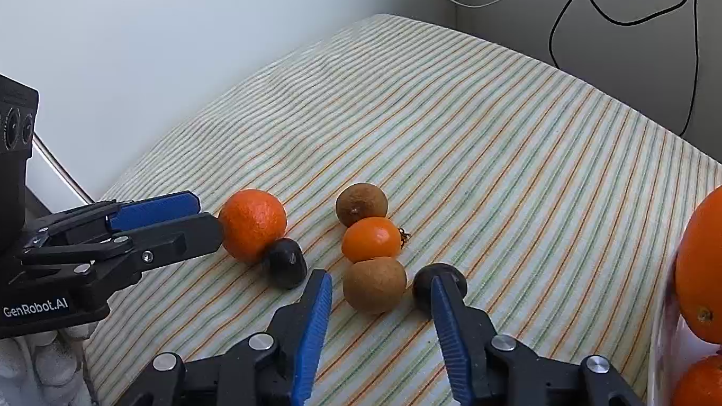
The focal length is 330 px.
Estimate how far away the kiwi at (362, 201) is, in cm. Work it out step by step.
Physical span ≈ 2.6 cm
Edges: (335, 209), (385, 196)
Span in pixels = √((385 − 335)² + (209 − 196)²) = 52 px
Depth = focal length × physical span / span in pixels = 330 × 2.6 / 52 = 16.5 cm
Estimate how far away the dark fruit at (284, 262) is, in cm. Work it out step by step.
Physical span ≈ 2.4 cm
Edges: (277, 240), (293, 288)
Span in pixels = √((293 − 277)² + (288 − 240)²) = 51 px
Depth = focal length × physical span / span in pixels = 330 × 2.4 / 51 = 15.5 cm
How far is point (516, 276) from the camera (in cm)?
14.4
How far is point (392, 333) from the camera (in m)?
0.14
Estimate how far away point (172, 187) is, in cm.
22.2
